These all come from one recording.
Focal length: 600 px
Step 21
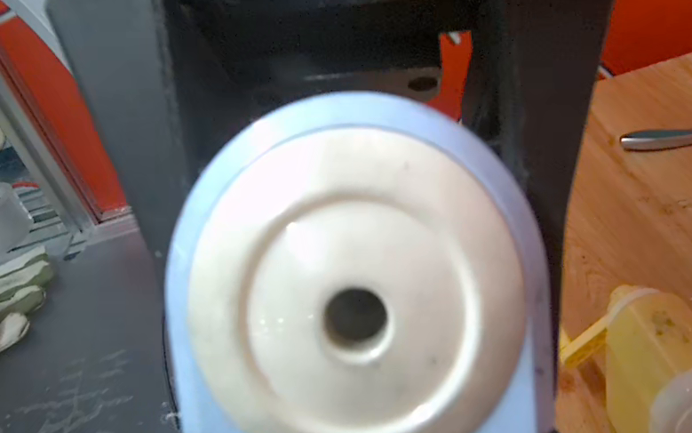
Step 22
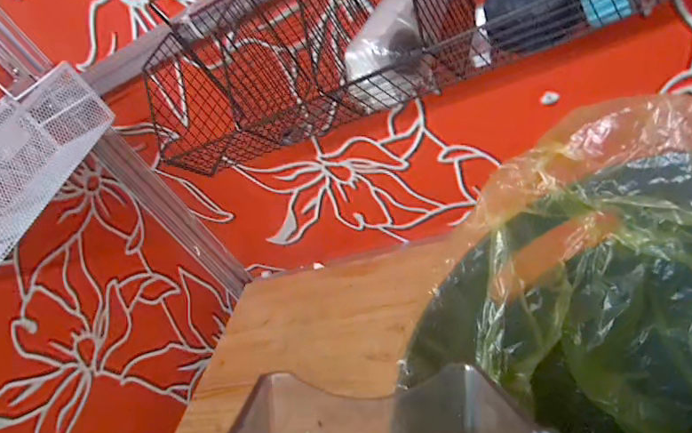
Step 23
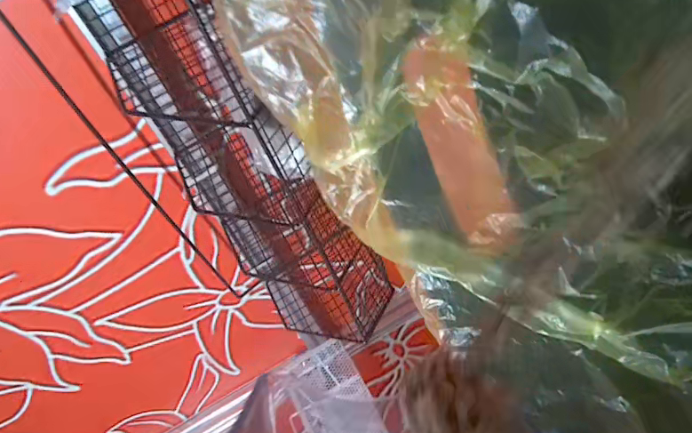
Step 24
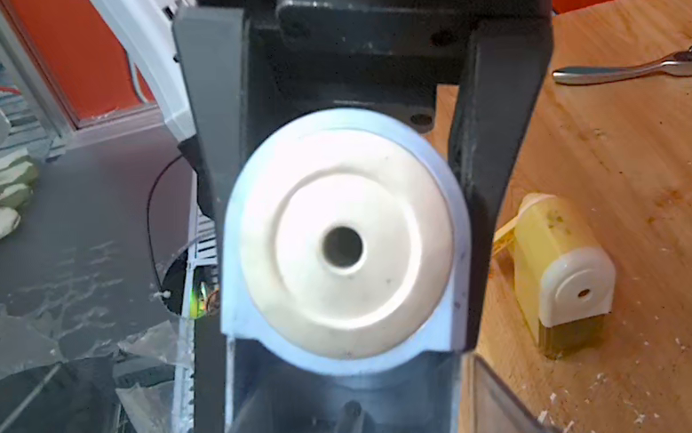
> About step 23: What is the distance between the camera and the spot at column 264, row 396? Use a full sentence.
Relative to the camera, the spot at column 264, row 396 sits at a depth of 4.6 inches.
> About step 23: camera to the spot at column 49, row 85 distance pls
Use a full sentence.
The distance between the lens and the spot at column 49, row 85 is 19.3 inches.
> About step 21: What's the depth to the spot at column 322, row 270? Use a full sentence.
The depth of the spot at column 322, row 270 is 2.9 inches.
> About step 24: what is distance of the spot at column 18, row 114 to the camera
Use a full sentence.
In camera coordinates, the spot at column 18, row 114 has a depth of 31.6 inches.
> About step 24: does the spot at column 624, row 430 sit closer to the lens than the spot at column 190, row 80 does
no
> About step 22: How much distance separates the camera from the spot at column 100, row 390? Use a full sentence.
In camera coordinates, the spot at column 100, row 390 has a depth of 33.8 inches.
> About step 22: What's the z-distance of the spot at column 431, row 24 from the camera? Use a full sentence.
The spot at column 431, row 24 sits 21.2 inches from the camera.
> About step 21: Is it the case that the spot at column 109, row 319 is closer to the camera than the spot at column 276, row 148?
no
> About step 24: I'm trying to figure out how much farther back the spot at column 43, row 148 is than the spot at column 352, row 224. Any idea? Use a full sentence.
With the spot at column 352, row 224 set to zero depth, the spot at column 43, row 148 sits at 24.3 inches.
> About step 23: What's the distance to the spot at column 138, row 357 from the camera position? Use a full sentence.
Measured from the camera, the spot at column 138, row 357 is 30.0 inches away.
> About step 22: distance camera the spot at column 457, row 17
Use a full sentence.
The photo places the spot at column 457, row 17 at a depth of 21.9 inches.
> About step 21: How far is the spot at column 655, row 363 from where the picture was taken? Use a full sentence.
Relative to the camera, the spot at column 655, row 363 sits at a depth of 10.8 inches.
